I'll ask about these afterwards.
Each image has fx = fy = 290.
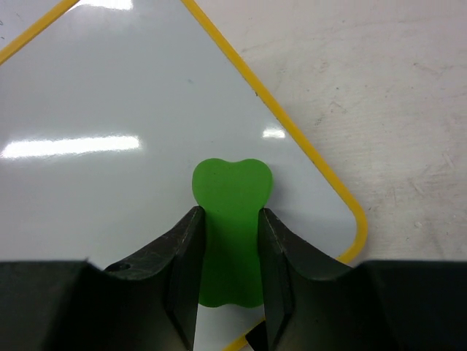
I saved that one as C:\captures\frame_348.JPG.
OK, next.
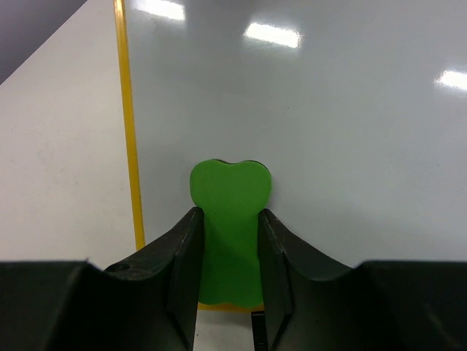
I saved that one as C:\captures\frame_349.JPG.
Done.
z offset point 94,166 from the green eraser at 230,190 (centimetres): 12.0
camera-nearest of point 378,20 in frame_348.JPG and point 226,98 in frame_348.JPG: point 226,98 in frame_348.JPG
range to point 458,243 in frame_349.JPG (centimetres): 15.1
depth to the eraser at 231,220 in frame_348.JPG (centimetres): 14.3
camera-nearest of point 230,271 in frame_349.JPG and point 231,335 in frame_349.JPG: point 230,271 in frame_349.JPG
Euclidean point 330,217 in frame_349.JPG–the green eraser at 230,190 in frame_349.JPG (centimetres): 5.7
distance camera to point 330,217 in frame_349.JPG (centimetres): 15.3
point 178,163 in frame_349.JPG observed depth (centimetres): 15.2
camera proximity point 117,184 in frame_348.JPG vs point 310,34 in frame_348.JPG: point 117,184 in frame_348.JPG
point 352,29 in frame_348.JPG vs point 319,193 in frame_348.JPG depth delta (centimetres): 10.3
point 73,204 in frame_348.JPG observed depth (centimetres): 16.4
